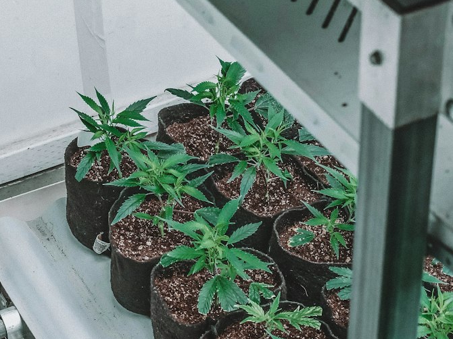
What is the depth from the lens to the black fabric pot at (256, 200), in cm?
172.5
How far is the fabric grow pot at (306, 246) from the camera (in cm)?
162.9
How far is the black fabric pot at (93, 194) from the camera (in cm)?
175.8
